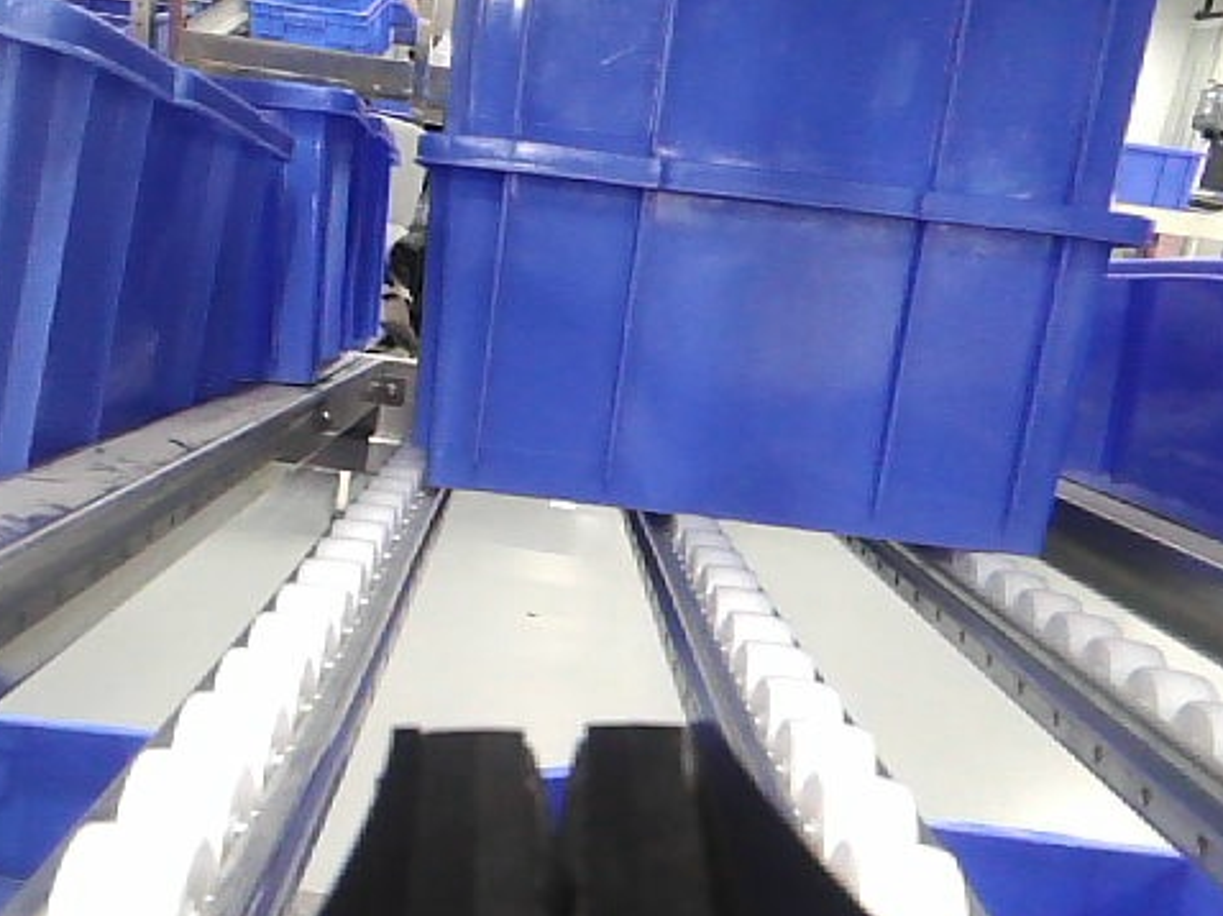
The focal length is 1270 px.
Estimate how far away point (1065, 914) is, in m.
1.00
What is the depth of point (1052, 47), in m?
0.60
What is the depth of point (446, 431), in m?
0.65
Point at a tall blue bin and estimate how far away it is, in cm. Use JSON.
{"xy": [791, 331], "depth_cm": 61.5}
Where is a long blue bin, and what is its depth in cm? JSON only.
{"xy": [1, 203], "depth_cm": 38.5}
